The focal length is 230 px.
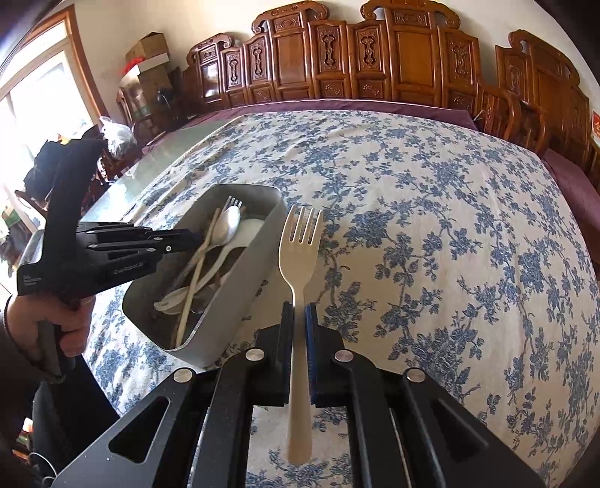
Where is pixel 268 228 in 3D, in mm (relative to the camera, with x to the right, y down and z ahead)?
(-30, -25, 228)

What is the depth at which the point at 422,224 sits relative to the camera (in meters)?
0.254

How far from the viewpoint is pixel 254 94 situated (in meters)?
1.255

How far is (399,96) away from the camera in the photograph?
35.22 inches

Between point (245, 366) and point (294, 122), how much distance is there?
0.610 metres

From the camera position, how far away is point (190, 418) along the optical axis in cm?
5.3

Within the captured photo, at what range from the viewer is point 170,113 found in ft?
4.619

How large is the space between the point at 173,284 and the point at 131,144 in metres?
1.830

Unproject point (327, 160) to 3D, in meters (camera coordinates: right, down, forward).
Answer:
(0.051, -0.163, 0.382)

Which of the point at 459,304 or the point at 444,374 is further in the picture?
the point at 459,304

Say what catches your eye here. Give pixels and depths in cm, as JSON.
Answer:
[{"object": "table", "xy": [450, 244], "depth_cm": 22.7}, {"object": "plastic fork", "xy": [300, 255], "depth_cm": 14.7}]

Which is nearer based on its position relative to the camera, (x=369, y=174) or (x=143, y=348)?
(x=143, y=348)

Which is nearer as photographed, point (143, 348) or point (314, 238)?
point (314, 238)

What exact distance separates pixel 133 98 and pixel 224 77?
2.769ft

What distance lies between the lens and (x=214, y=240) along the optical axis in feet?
0.856

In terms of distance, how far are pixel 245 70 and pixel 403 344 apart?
1.698 m

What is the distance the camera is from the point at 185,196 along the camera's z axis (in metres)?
0.405

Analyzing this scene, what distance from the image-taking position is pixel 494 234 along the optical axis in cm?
21.9
